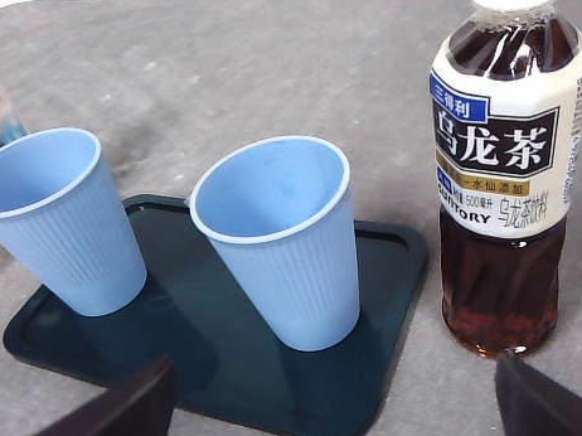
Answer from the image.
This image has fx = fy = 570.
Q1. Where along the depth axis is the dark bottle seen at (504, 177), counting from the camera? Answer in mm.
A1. 215 millimeters

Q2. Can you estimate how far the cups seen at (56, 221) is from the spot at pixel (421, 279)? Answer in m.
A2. 0.218 meters

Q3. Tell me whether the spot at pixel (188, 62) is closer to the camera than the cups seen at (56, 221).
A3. no

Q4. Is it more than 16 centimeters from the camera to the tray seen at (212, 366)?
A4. yes

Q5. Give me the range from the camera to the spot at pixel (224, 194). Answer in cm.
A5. 31.0 centimeters

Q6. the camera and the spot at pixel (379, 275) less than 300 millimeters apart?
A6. no

